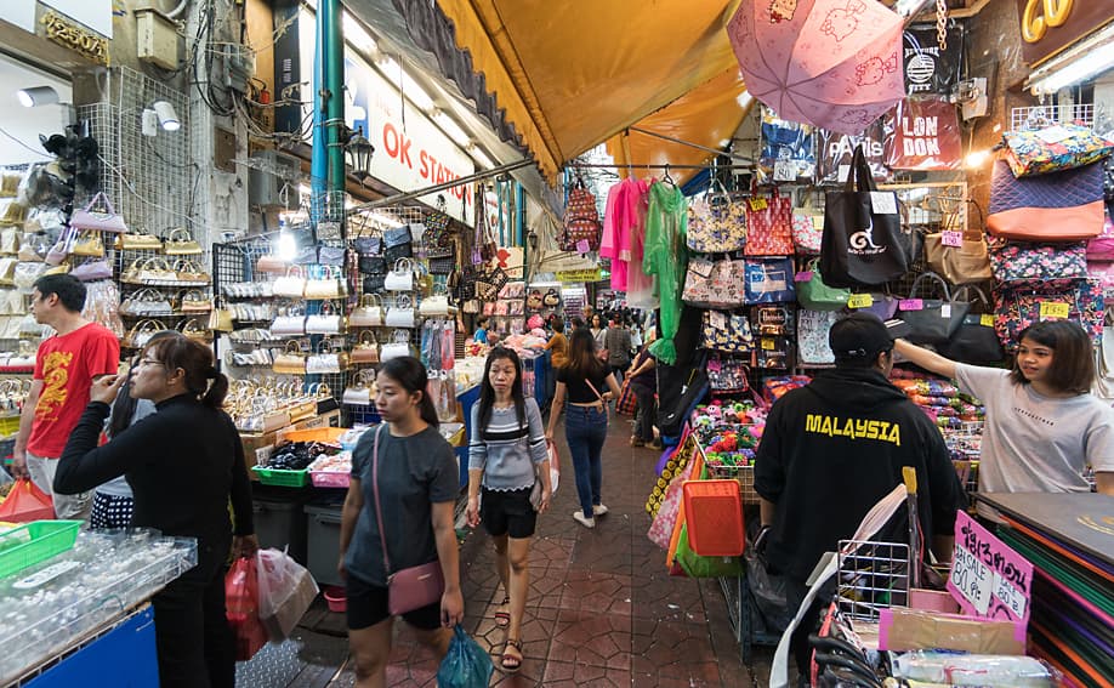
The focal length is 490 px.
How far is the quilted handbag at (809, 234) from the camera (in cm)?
395.9
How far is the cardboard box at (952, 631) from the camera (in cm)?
94.6
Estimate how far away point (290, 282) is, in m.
4.359
